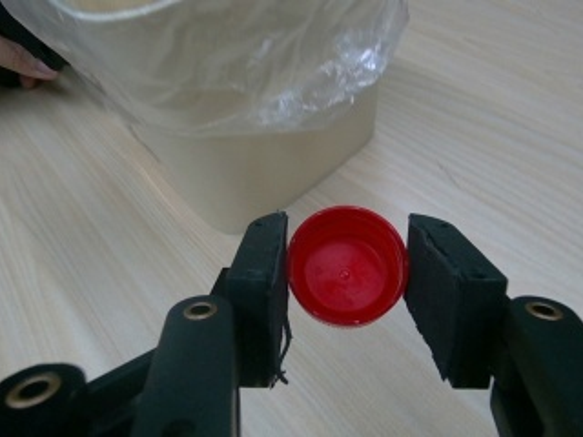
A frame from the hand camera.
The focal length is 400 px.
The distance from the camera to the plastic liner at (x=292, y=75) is 17.7 centimetres.
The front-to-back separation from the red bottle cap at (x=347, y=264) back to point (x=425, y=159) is 16.4 centimetres.
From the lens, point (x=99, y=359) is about 21.7 centimetres away.
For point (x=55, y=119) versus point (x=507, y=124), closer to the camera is point (x=507, y=124).
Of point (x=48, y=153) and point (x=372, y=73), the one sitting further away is point (x=48, y=153).
